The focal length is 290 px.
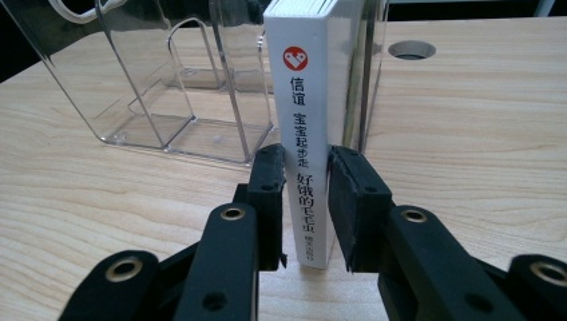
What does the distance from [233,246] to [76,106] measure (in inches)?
10.10

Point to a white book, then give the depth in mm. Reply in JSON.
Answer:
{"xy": [306, 100], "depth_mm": 85}

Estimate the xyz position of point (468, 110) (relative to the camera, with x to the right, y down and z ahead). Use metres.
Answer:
(0.153, -0.041, 0.238)

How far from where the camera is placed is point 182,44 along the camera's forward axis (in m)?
0.428

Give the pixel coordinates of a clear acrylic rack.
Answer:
(181, 86)

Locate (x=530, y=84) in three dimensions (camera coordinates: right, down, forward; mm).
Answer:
(215, -66, 251)

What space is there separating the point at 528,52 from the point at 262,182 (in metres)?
0.345

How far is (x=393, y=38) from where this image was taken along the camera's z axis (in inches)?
13.83

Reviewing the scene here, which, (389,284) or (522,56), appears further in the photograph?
(522,56)

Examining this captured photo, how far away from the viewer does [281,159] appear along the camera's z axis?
9.4 cm

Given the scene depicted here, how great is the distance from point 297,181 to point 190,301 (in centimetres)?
6.7

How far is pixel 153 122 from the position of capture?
22.8 cm

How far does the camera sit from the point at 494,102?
24.1 centimetres

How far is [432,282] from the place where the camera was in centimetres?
5.2

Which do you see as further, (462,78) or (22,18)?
(462,78)

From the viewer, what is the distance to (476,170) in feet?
0.634

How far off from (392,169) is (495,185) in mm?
62

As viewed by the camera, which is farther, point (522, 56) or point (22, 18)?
point (522, 56)

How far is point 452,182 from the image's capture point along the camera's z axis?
189 mm
